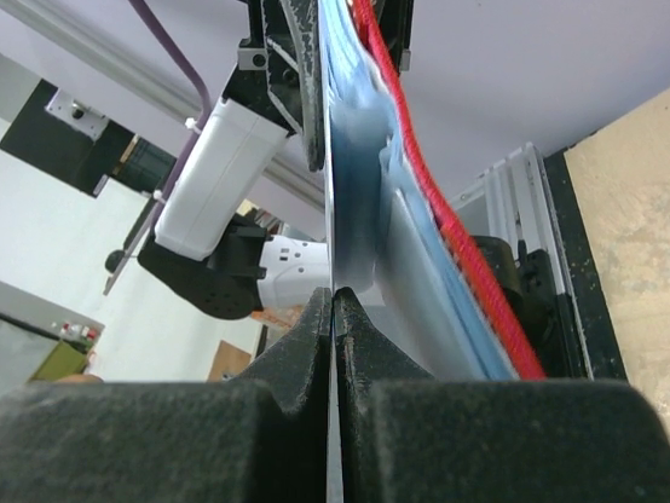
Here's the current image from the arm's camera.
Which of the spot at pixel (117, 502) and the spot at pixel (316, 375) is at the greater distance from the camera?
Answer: The more distant is the spot at pixel (316, 375).
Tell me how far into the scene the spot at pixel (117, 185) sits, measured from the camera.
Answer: Roughly 300.0 centimetres from the viewpoint.
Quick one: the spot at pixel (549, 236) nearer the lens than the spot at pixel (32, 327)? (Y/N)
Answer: Y
